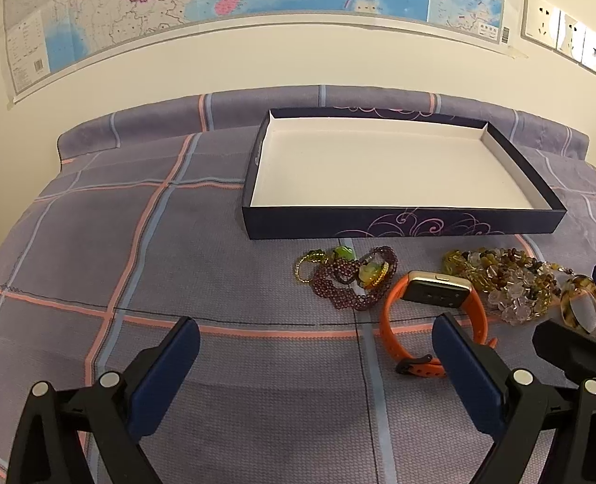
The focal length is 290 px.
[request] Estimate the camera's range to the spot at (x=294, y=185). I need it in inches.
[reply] approximately 10.2 in
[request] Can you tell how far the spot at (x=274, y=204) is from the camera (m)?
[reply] approximately 0.243 m
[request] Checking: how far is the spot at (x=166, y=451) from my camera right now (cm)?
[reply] approximately 11.1 cm
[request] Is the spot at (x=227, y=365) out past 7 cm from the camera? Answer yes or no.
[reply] yes
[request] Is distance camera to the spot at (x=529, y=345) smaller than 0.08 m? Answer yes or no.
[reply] no
